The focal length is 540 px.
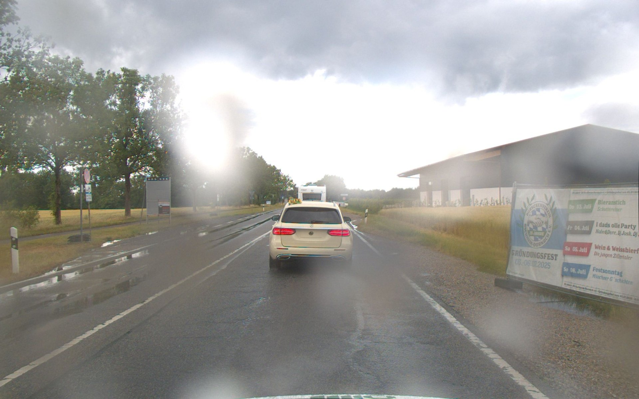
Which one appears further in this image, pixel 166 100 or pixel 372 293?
pixel 166 100

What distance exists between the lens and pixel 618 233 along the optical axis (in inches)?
327

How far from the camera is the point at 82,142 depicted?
36.4 metres

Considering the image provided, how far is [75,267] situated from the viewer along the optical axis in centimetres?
1332

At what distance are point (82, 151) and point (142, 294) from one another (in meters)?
28.1

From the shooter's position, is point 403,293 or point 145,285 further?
point 145,285

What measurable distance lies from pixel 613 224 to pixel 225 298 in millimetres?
6165

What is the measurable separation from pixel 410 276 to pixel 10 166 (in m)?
30.2

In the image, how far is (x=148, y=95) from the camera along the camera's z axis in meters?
53.0

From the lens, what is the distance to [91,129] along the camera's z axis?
33.8 metres

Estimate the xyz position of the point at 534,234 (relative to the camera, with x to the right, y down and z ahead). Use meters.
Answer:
(3.99, 0.70, 10.22)

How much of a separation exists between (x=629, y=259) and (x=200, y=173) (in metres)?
71.4

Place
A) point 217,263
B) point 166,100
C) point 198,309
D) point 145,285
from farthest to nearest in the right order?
1. point 166,100
2. point 217,263
3. point 145,285
4. point 198,309

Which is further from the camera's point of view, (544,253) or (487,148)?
(487,148)

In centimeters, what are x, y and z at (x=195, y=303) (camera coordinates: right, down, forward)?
(-190, 150, 792)

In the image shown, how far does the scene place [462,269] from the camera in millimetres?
13197

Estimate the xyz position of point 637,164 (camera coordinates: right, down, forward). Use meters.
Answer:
(40.95, -3.95, 70.29)

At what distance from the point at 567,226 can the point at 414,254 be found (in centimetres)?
694

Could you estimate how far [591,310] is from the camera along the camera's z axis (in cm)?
900

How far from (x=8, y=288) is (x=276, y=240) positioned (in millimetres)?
5123

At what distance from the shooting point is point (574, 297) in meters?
9.65

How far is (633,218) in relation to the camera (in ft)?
26.5

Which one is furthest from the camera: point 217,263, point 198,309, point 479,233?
point 479,233
